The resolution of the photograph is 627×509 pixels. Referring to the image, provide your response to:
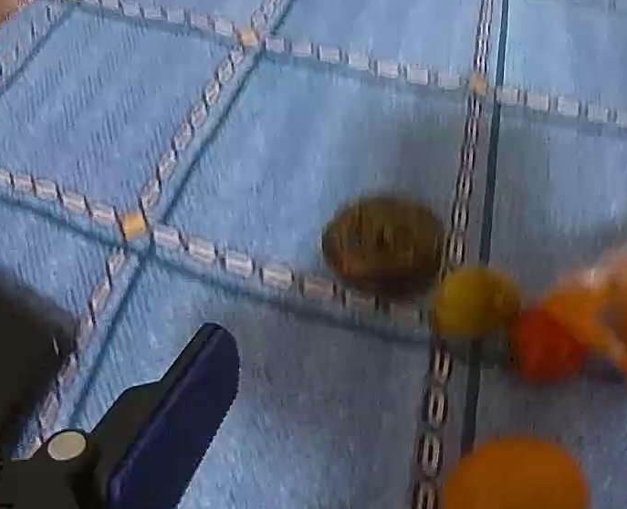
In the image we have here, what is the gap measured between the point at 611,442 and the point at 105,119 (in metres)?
0.247

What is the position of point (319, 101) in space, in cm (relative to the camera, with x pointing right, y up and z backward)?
(0.2, 7.1, -25.7)

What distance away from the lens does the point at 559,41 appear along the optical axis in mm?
281

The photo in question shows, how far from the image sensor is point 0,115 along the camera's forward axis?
24.9cm

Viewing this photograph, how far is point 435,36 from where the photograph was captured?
284 millimetres

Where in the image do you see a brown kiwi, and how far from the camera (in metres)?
(385, 244), 0.187 metres

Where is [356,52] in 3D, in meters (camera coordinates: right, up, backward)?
(0.020, 0.104, -0.278)

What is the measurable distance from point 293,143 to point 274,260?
0.060 metres

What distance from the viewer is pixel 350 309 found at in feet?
0.645

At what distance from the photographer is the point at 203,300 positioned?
200mm

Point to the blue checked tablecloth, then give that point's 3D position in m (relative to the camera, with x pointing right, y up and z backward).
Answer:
(319, 43), at (0.001, 0.111, -0.284)

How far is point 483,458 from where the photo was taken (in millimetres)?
136

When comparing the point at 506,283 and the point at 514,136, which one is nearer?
the point at 506,283

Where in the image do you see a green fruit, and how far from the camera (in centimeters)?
[476,303], 17.5 centimeters

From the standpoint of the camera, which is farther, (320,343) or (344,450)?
(320,343)

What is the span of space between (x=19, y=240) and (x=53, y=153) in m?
0.046

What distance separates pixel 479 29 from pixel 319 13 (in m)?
0.093

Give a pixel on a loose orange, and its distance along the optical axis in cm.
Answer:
(516, 499), 12.5 cm

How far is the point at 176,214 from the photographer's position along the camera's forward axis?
221 millimetres

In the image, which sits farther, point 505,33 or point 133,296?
point 505,33

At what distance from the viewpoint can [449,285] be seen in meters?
0.180
